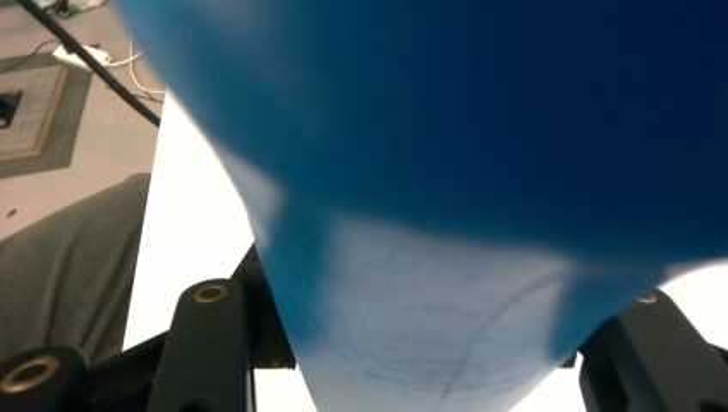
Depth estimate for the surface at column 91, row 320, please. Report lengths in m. about 0.356 meters
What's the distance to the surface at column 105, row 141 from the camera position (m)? about 1.202 meters
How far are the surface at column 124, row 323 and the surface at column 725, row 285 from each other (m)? about 0.500 meters
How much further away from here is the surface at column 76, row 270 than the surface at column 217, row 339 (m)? about 0.304 meters
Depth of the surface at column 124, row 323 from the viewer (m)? about 0.363 meters
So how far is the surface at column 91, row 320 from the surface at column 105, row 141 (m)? about 1.071 meters
